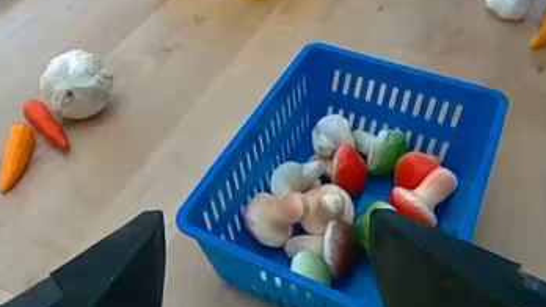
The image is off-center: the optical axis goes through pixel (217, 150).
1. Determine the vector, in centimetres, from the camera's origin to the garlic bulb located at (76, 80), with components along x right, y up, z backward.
(-9.2, 4.6, -32.9)
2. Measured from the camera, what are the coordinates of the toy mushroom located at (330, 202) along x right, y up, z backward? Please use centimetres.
(5.7, -2.6, -25.6)
